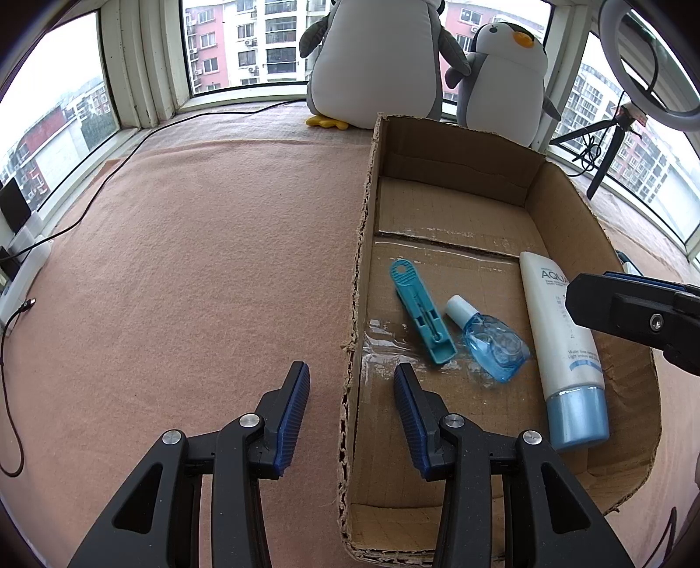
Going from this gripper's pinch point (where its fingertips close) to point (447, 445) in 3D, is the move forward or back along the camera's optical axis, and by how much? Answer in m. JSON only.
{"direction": "back", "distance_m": 0.060}

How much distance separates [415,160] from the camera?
20.7 cm

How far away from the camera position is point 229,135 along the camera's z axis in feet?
0.934

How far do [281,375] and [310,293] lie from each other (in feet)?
0.170

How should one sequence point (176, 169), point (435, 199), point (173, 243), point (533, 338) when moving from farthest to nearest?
point (176, 169) → point (435, 199) → point (173, 243) → point (533, 338)

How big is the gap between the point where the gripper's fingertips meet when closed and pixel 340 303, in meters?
0.040

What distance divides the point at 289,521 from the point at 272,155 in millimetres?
302

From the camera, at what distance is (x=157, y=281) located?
0.509 ft

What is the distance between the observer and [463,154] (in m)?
0.196

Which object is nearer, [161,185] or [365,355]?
[365,355]

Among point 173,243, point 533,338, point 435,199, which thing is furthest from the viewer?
point 435,199

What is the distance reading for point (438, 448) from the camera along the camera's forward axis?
69 mm

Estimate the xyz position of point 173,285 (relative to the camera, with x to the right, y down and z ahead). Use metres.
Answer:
(-0.121, -0.008, 0.154)

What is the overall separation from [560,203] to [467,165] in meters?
0.092

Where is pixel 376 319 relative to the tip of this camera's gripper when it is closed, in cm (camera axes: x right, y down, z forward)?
(1.4, -2.3, 1.6)

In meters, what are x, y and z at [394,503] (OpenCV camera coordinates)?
(0.020, 0.094, 0.095)

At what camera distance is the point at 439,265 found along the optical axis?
0.171m

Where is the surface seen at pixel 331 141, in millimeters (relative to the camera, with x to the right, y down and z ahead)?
(-22, -177, 269)

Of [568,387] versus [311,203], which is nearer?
[568,387]

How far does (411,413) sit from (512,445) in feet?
0.129

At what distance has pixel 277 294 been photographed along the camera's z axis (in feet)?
0.510

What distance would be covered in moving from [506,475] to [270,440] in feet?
0.252

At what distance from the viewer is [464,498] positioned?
0.155 feet

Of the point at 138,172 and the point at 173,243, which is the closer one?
the point at 173,243

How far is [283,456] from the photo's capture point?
0.231ft

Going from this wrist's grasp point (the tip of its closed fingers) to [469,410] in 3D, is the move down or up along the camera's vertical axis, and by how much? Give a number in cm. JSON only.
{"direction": "down", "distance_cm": 2.3}

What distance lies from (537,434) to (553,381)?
0.062 metres
